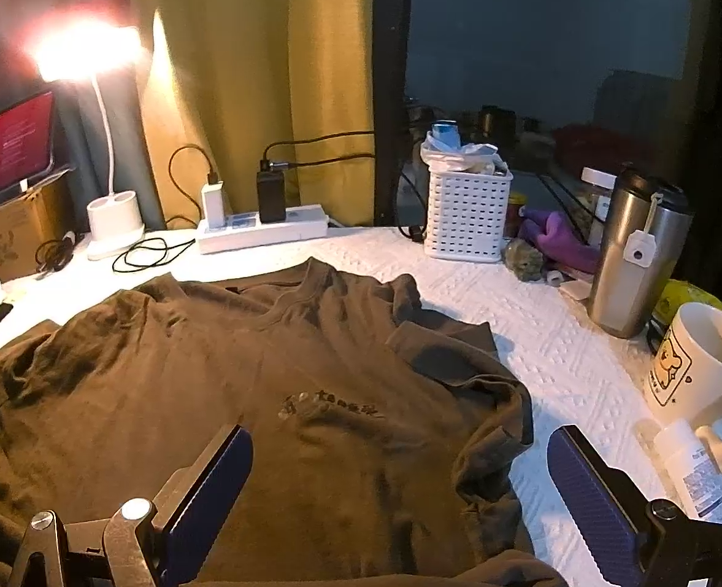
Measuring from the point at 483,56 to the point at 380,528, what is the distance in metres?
0.65

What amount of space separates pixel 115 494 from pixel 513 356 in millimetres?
340

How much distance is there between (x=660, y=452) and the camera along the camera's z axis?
19.3cm

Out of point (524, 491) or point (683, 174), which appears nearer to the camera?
point (524, 491)

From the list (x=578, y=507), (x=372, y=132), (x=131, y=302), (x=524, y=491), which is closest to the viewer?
(x=578, y=507)

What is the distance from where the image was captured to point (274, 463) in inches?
8.89

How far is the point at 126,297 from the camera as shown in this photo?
350mm

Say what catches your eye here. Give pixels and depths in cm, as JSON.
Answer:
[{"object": "white basket", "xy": [468, 214], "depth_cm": 43.1}, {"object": "cartoon mug", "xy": [705, 371], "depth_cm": 18.5}, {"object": "chest", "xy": [330, 401], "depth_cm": 26.3}, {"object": "steel tumbler", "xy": [637, 260], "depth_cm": 26.6}, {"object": "small bottle", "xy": [689, 472], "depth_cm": 16.1}]

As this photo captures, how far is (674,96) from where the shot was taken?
0.47 m

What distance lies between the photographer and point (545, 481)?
205 mm

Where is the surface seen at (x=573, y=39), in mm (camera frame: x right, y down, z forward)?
(347, -452, 467)

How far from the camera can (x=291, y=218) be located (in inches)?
20.65

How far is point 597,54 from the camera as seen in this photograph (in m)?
0.48

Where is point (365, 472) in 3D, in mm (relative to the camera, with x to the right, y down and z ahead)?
(1, 110, 215)

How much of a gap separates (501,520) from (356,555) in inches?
3.31

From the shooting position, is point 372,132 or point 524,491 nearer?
point 524,491

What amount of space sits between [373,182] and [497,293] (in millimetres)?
236

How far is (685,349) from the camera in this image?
0.20 meters
